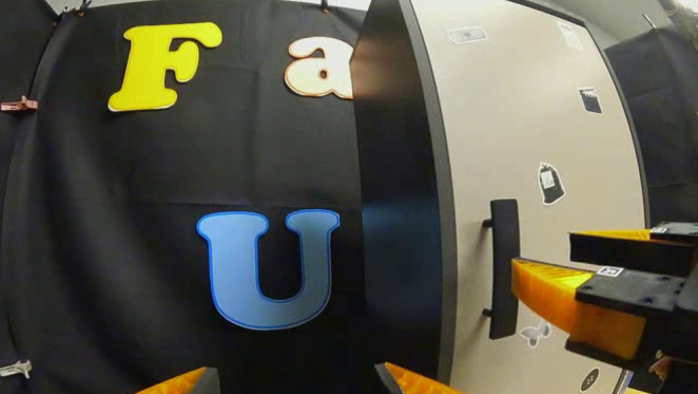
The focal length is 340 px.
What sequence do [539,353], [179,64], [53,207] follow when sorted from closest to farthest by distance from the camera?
[539,353], [53,207], [179,64]

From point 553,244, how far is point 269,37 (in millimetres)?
848

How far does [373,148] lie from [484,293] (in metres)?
0.306

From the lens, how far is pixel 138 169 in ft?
2.097

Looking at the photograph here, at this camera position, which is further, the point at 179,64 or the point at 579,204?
the point at 179,64

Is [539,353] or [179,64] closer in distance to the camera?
[539,353]

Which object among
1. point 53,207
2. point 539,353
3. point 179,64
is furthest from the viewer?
point 179,64

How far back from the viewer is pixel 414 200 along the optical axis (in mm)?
362

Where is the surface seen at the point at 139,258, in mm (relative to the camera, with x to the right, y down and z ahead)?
(-443, 148, 610)

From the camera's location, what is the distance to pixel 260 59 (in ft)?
2.573

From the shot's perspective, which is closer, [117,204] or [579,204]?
[579,204]

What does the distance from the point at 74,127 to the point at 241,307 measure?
0.637 m

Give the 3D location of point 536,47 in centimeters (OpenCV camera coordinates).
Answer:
(26.4, -22.8, 36.7)

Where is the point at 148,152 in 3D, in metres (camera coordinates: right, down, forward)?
(-0.444, -0.119, 0.652)

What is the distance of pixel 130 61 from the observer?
2.183 feet

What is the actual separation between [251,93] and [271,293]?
0.533 m

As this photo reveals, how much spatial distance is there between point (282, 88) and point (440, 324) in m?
0.709

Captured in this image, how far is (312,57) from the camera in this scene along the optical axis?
0.839m

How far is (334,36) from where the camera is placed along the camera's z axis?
0.884 metres

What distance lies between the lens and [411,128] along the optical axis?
359 mm

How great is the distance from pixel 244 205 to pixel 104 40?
2.187 ft

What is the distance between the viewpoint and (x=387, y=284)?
18.15 inches

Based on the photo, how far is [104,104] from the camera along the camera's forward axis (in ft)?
2.067
